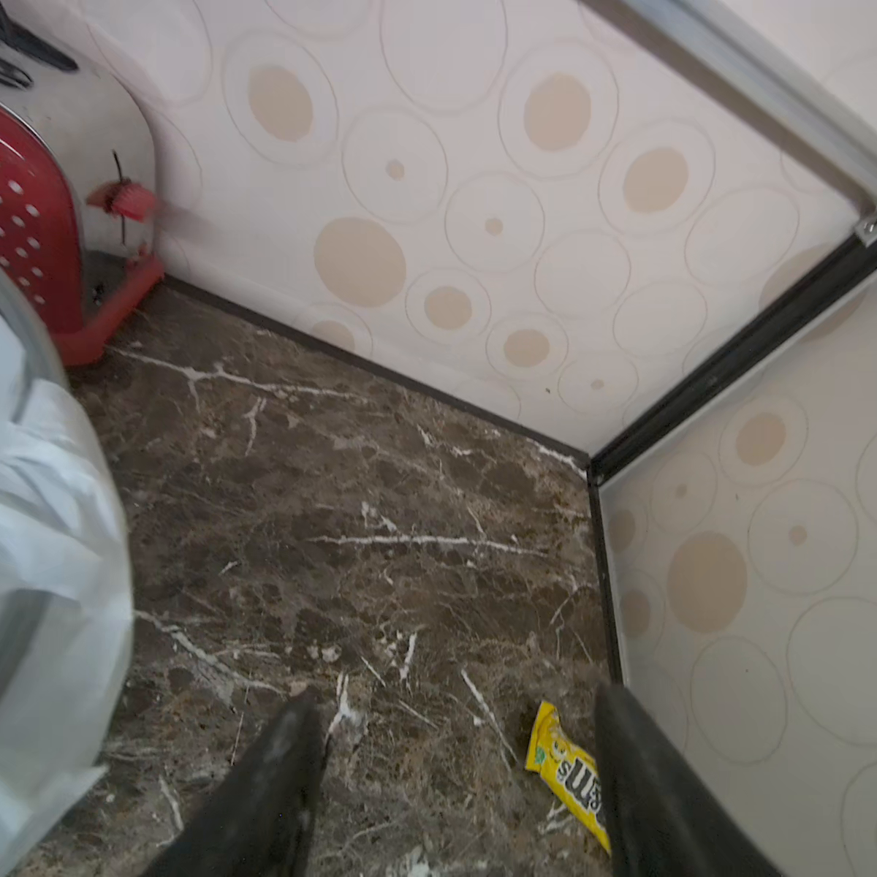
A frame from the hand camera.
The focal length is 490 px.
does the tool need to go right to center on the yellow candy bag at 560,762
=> Yes.
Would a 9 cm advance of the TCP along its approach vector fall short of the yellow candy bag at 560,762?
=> Yes.
